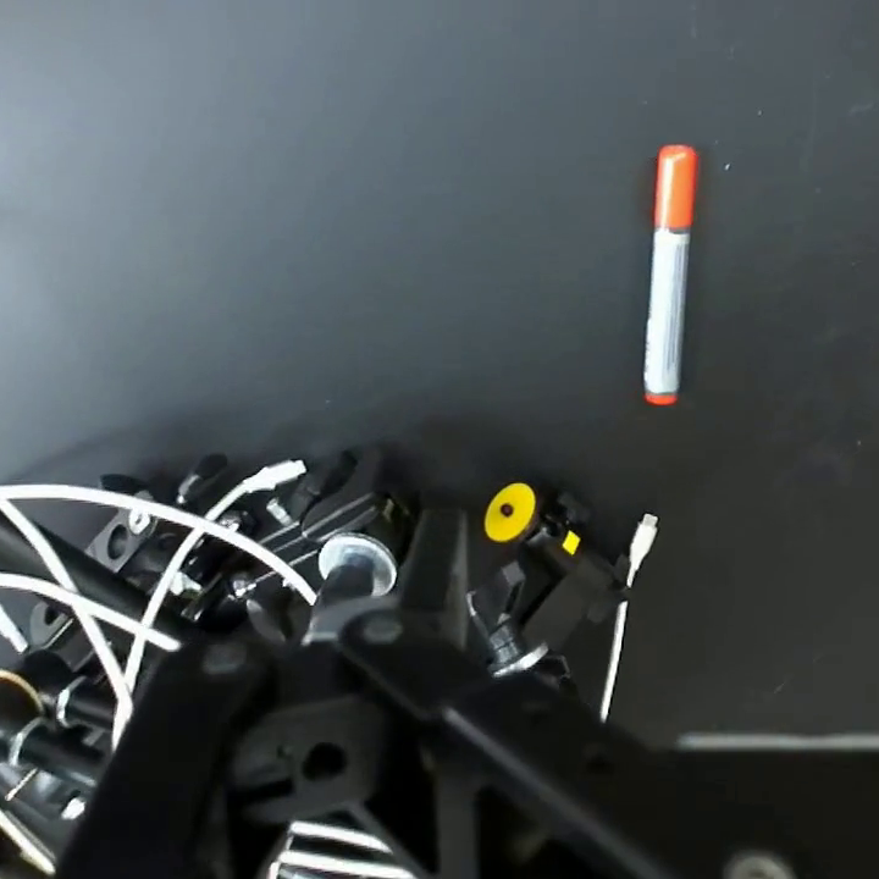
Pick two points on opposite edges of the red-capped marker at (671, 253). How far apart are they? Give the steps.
Physical size ≈ 13.1 cm
Opposite edges: (662, 405), (678, 145)
Size in the image = √((678 - 662)² + (405 - 145)²) = 260 px
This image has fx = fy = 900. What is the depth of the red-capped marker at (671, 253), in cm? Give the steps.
Depth = focal length · physical size / size in the image = 900 · 13.1 / 260 = 45.3 cm
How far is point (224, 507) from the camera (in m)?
0.469
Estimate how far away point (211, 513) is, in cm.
46.5
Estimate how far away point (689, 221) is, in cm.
43.9
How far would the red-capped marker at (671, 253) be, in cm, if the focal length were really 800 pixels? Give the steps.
Depth = focal length · physical size / size in the image = 800 · 13.1 / 260 = 40.3 cm
